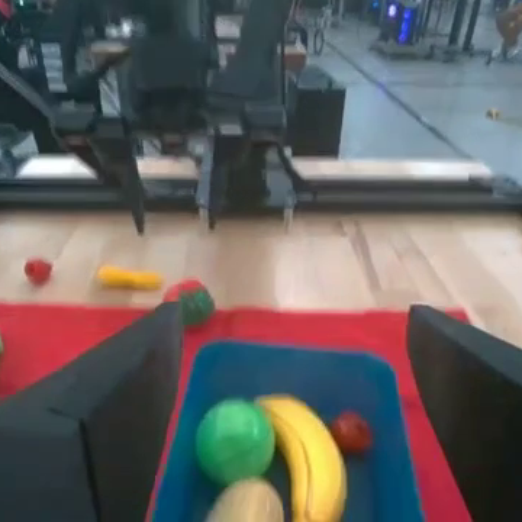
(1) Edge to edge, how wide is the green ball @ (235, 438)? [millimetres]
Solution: I'd estimate 48 millimetres.
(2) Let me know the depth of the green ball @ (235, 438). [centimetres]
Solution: About 27.1 centimetres.
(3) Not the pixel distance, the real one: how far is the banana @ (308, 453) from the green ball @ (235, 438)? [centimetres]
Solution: About 4.6 centimetres.
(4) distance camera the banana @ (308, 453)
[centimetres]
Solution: 27.9 centimetres or so.
